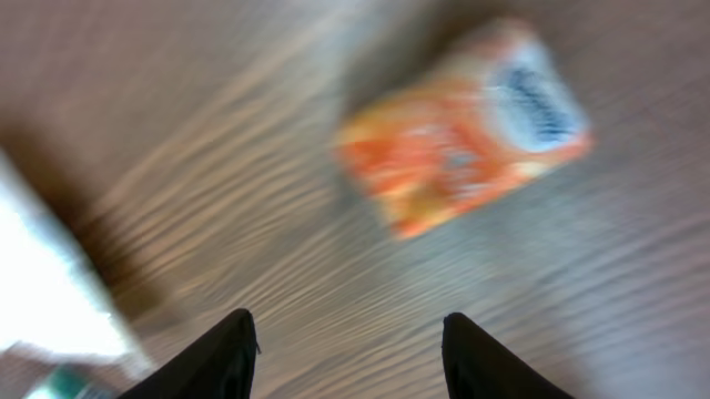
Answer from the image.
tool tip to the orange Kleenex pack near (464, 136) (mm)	79
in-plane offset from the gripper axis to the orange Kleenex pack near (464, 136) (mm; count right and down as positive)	(41, -37)
